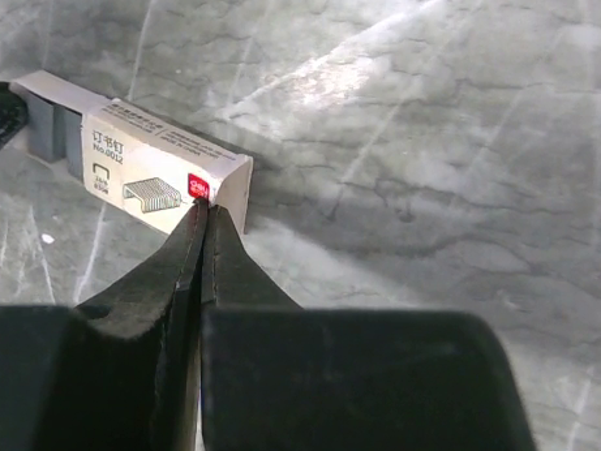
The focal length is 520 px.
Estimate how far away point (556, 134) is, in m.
0.109
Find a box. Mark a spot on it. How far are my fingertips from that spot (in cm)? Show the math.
Where the fingertips would meet: at (208, 217), depth ~ 14.9 cm
Box: at (146, 166), depth ~ 15.3 cm
Forward = object depth - fingertip depth = 15.3 - 14.9 = 0.4 cm
Right of the fingertips ~ -1.9 cm
Down from the fingertips ~ -1.5 cm
Distance = sqrt(forward**2 + right**2 + down**2) = sqrt(0.4**2 + (-1.9)**2 + (-1.5)**2) = 2.5 cm
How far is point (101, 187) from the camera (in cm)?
17.0
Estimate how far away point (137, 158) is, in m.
0.154
